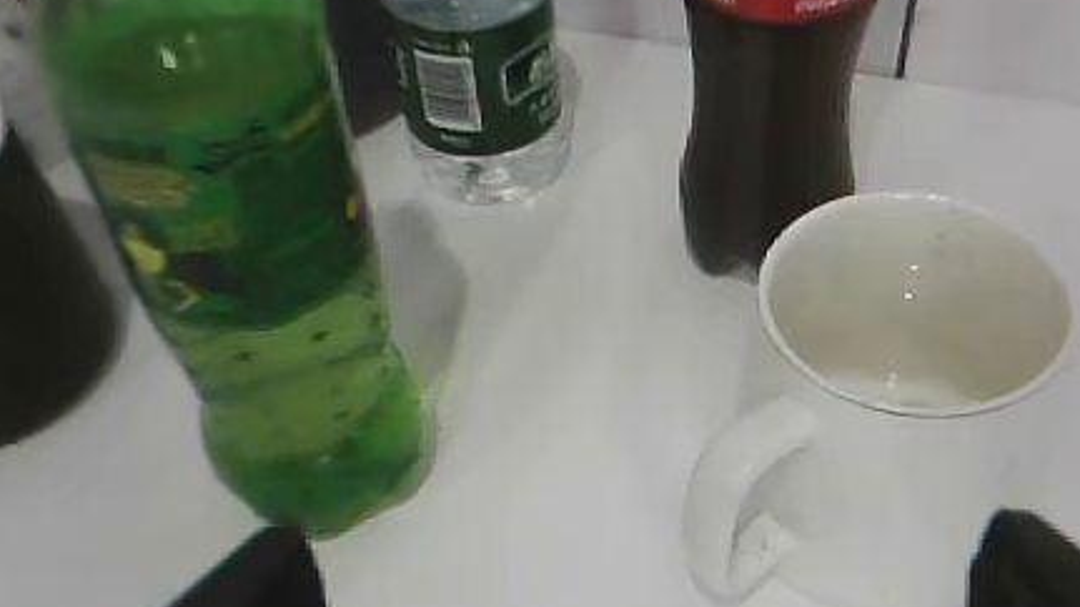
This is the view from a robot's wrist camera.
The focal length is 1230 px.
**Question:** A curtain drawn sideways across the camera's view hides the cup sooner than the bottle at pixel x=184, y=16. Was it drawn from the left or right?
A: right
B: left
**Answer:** A: right

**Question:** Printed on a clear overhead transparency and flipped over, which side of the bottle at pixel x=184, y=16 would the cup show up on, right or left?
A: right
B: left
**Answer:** B: left

